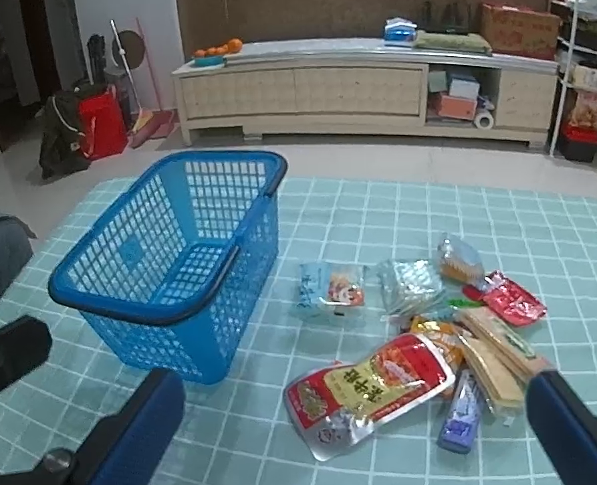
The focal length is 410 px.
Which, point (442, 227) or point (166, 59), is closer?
point (442, 227)

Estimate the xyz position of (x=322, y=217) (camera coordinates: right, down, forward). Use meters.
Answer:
(0.033, -0.034, 0.565)

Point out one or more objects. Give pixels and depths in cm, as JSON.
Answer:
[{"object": "red-and-silver snack pouch", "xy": [369, 394], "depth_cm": 32.3}, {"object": "pale blue packet", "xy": [331, 287], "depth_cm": 43.0}, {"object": "low cream TV cabinet", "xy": [366, 89], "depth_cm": 160.9}, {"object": "cluttered rack", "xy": [593, 67], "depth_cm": 125.2}]

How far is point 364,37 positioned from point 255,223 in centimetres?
173.3

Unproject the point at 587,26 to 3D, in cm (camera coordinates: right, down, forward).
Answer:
(112.7, -89.9, 118.7)

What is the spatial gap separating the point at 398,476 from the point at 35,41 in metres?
3.957

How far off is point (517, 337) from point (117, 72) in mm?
2257

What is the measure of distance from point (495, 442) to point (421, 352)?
0.105m

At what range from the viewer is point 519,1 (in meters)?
1.479

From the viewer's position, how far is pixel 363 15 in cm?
171.3

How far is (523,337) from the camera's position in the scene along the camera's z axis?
36.8 cm

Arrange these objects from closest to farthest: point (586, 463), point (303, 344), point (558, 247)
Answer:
point (586, 463) < point (303, 344) < point (558, 247)

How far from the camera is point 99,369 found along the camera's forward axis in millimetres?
399

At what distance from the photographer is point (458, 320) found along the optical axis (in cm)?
37.3

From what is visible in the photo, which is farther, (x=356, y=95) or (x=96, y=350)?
(x=356, y=95)

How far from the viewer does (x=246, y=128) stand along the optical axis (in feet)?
5.964

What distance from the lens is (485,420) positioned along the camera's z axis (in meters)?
0.306

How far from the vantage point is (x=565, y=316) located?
14.89 inches
